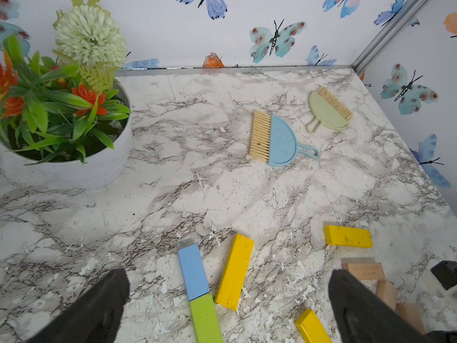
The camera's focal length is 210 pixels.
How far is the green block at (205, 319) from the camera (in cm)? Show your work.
True span ≈ 3.0 cm
Opposite edges: (193, 323), (217, 317)
Span in pixels = √((217 - 193)² + (323 - 317)²) = 25 px
Depth = focal length · true span / span in pixels = 210 · 3.0 / 25 = 25.2 cm
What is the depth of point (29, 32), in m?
0.340
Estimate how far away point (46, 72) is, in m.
0.170
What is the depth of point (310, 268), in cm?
35.2
